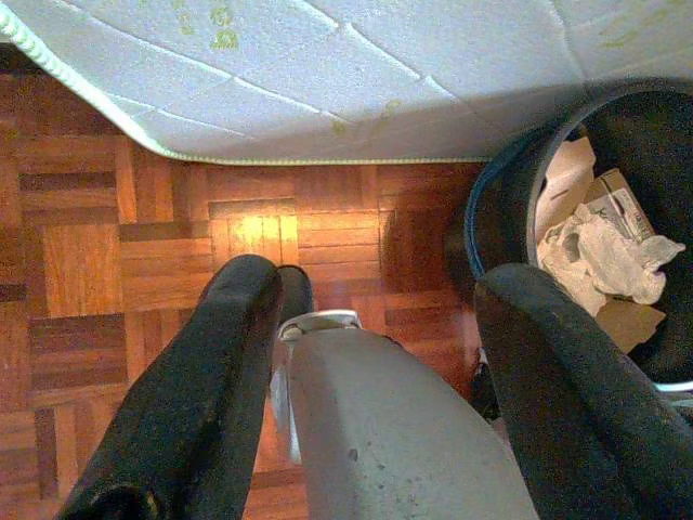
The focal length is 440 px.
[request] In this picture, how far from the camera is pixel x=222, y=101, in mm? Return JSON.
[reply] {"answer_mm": 362}
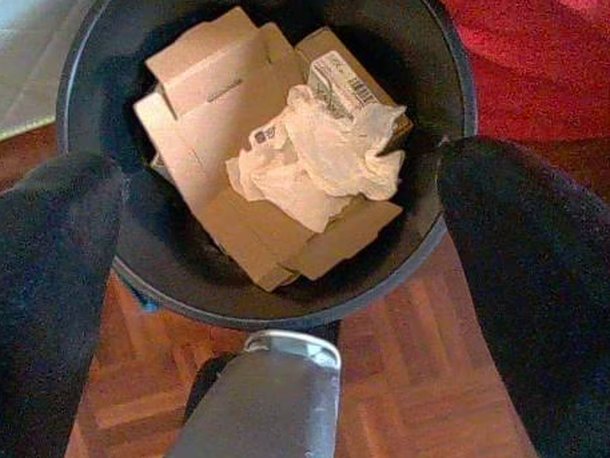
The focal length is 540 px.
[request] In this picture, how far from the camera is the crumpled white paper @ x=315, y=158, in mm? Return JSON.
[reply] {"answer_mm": 452}
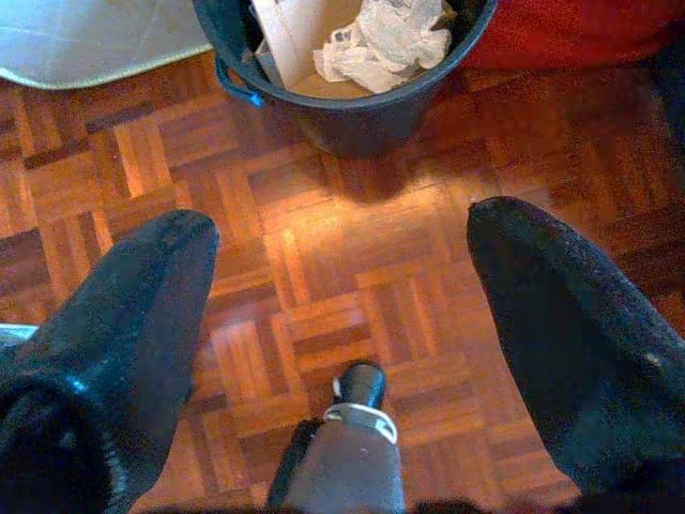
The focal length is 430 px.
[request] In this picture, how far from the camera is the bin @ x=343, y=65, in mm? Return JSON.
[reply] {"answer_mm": 510}
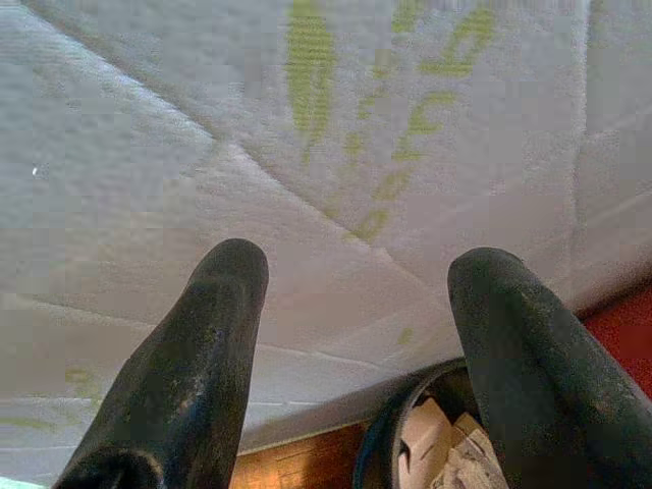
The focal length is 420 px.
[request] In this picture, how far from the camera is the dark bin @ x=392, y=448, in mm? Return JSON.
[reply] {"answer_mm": 470}
